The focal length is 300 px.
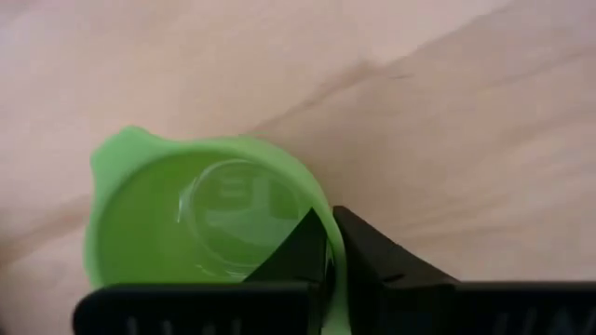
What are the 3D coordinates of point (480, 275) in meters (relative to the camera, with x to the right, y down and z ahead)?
(0.069, 0.041, 0.115)

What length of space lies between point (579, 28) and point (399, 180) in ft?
0.26

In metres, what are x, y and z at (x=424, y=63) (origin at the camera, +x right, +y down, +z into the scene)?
(0.045, -0.039, 0.110)

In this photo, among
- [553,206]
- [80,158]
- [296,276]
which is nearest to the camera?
[296,276]

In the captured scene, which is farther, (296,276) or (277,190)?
(277,190)

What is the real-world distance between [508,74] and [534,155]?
0.03m

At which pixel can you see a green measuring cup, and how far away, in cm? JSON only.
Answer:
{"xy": [206, 214], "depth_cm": 12.1}

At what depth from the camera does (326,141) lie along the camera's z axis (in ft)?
0.39

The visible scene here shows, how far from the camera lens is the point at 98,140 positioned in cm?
12.8

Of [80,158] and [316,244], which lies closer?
[316,244]

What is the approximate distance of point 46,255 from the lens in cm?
13.8

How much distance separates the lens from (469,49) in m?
0.11

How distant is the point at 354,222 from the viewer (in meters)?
0.09

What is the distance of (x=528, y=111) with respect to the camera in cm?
10.7

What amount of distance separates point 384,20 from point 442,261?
9.4 cm

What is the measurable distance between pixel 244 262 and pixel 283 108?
0.06m

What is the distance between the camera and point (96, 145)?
129 millimetres

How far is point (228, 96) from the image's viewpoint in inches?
4.73
